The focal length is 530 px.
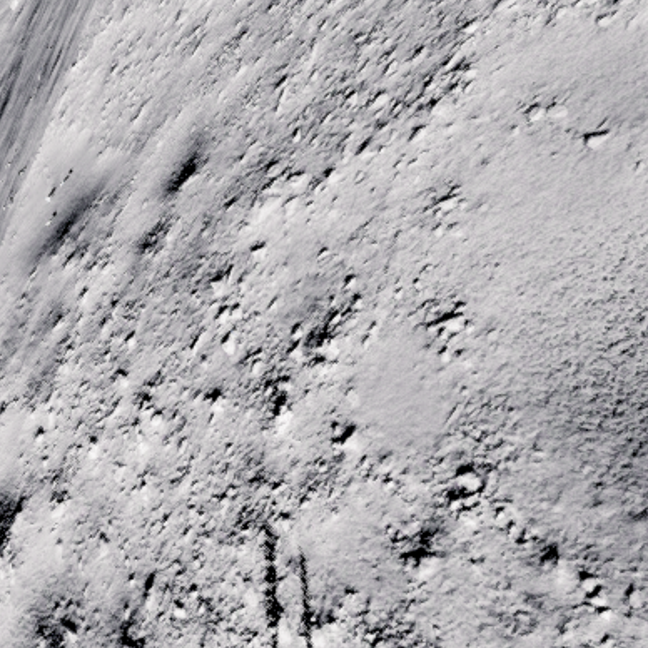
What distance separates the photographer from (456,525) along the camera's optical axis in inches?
53.1

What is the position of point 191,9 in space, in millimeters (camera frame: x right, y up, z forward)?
(-913, 2155, 3461)

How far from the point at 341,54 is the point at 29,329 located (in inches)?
106

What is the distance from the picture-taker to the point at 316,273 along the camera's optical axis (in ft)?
6.12

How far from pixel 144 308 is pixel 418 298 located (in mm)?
1499

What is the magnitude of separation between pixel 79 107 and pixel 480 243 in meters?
3.99

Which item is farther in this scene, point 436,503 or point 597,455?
point 436,503

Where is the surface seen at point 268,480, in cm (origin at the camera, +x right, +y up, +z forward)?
(-19, -50, 175)

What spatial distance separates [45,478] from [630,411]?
105 inches

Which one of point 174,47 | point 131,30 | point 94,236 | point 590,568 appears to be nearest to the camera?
point 590,568

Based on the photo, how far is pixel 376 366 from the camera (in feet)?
5.27

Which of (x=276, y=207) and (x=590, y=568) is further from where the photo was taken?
(x=276, y=207)

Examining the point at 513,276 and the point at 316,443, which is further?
the point at 316,443

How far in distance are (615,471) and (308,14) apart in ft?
7.79

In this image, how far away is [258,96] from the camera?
8.36 feet

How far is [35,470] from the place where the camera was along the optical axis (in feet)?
9.23

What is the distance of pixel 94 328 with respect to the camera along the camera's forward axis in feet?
9.27

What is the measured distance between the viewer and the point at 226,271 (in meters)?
2.20

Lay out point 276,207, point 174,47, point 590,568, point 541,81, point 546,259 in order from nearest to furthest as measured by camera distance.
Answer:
1. point 590,568
2. point 546,259
3. point 541,81
4. point 276,207
5. point 174,47

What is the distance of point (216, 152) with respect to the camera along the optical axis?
102 inches

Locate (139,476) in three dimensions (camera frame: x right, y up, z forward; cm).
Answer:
(-78, -64, 219)

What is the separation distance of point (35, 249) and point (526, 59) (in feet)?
11.6

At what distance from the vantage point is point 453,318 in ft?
4.91
